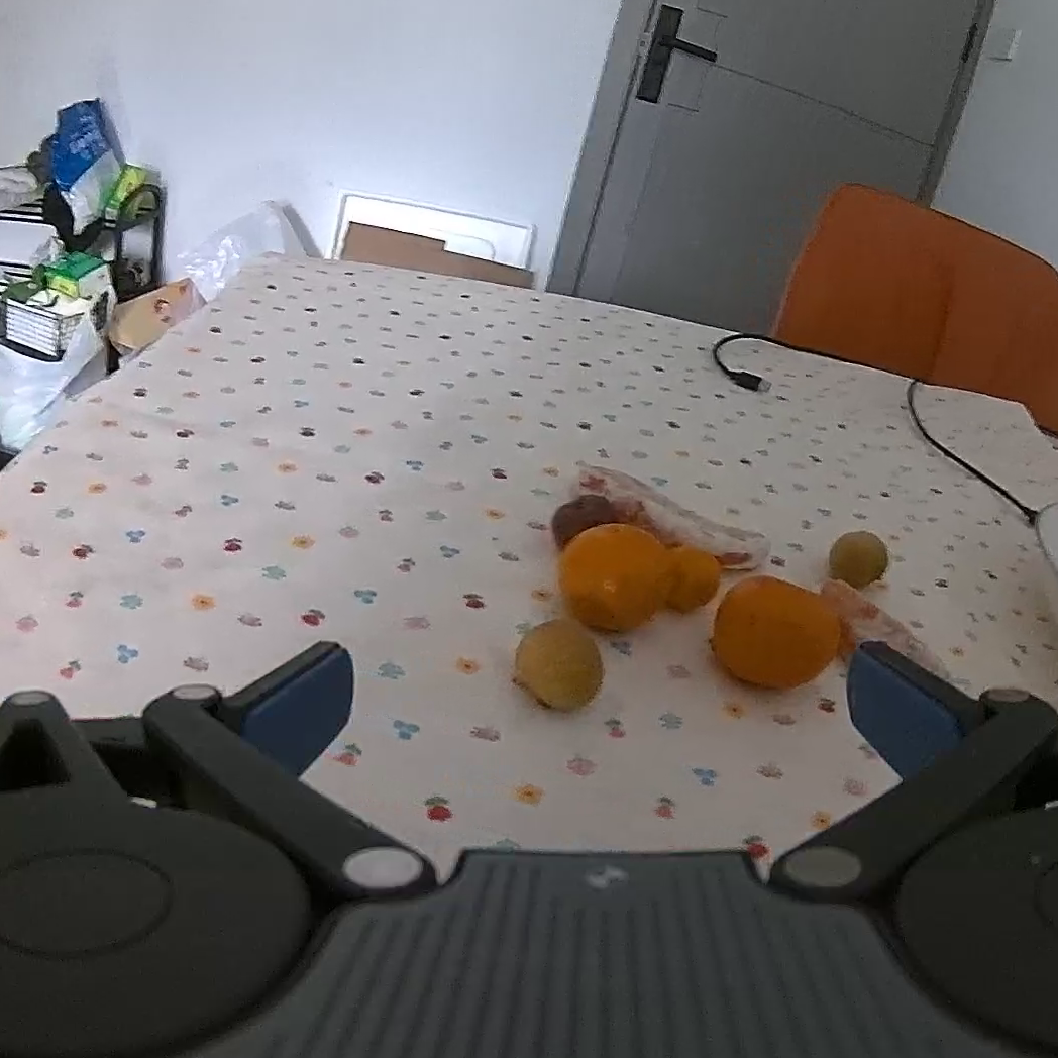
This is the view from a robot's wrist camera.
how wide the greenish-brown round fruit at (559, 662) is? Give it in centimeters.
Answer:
Edge to edge, the greenish-brown round fruit at (559, 662) spans 2.9 centimeters.
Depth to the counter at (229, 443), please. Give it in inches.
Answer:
The range from the camera to the counter at (229, 443) is 11.6 inches.
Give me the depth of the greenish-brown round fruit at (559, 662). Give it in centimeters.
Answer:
Seen from the camera, the greenish-brown round fruit at (559, 662) lies at a depth of 21.7 centimeters.
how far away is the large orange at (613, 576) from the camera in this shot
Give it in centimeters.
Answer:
Relative to the camera, the large orange at (613, 576) sits at a depth of 24.8 centimeters.
